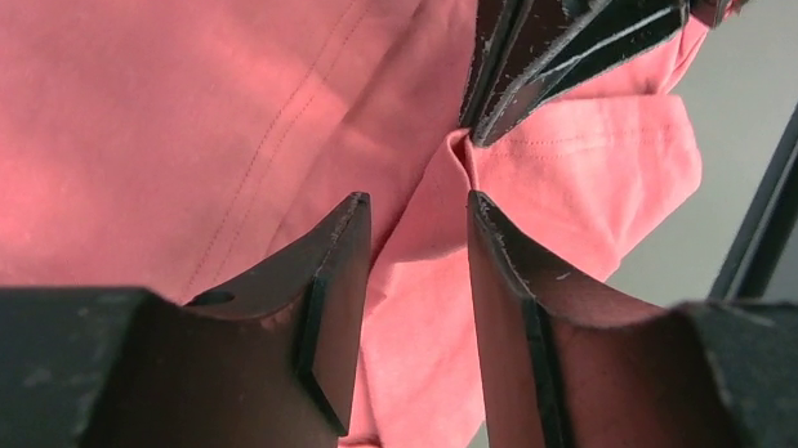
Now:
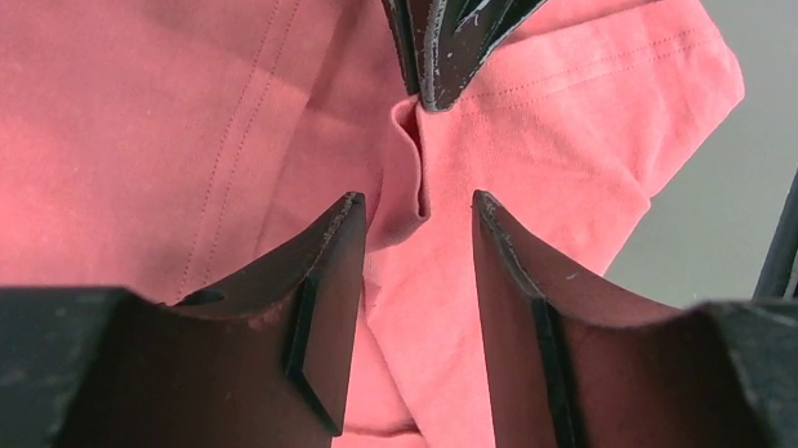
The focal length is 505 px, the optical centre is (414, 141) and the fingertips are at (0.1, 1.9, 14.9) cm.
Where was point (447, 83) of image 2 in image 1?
[501, 124]
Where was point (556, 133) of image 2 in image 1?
[566, 187]
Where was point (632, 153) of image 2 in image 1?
[612, 218]
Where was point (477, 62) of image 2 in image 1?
[527, 112]
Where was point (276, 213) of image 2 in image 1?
[294, 217]
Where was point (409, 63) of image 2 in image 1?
[476, 100]
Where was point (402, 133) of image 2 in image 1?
[456, 161]
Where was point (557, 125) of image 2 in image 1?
[568, 181]
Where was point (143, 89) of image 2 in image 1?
[202, 75]
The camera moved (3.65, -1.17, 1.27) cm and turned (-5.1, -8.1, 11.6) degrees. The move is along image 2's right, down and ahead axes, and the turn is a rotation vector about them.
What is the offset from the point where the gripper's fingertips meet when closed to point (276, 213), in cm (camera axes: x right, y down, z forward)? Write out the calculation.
In image 1: (294, 217)
Lens distortion: small
Corrected for the turn = (294, 217) rotated by (5.1, 8.1, -11.6) degrees = (380, 185)
Disparity in x = 380 − 276 = 104 px
Pixels from centre = 380 − 414 = -34 px
Depth = (focal length × move right − pixels from centre × move ahead) / disparity = (505 × 3.65 − (-34) × 1.27) / 104 = (1843.25 − (-43.18)) / 104 = 1886.43 / 104 = 18.1 cm
Right of the camera = (x − centre x) × depth / focal length = (276 − 414) × 18.1 / 505 = -4.9 cm
Down from the camera = (y − centre y) × depth / focal length = (213 − 141) × 18.1 / 505 = 2.6 cm
Offset = (right, down, depth) − fingertips = (-4.9, 2.6, 18.1) − (0.1, 1.9, 14.9) = (-5.0, 0.7, 3.2) cm
Between the fingers? no
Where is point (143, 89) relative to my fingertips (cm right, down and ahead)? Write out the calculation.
In image 1: (202, 75)
Lens distortion: small
Corrected for the turn = (202, 75) rotated by (5.1, 8.1, -11.6) degrees = (267, 69)
Disparity in x = 267 − 143 = 124 px
Pixels from centre = 267 − 414 = -147 px
Depth = (focal length × move right − pixels from centre × move ahead) / disparity = (505 × 3.65 − (-147) × 1.27) / 124 = (1843.25 − (-186.69)) / 124 = 2029.94 / 124 = 16.4 cm
Right of the camera = (x − centre x) × depth / focal length = (143 − 414) × 16.4 / 505 = -8.8 cm
Down from the camera = (y − centre y) × depth / focal length = (89 − 141) × 16.4 / 505 = -1.7 cm
Offset = (right, down, depth) − fingertips = (-8.8, -1.7, 16.4) − (0.1, 1.9, 14.9) = (-8.9, -3.6, 1.5) cm
Between the fingers? no
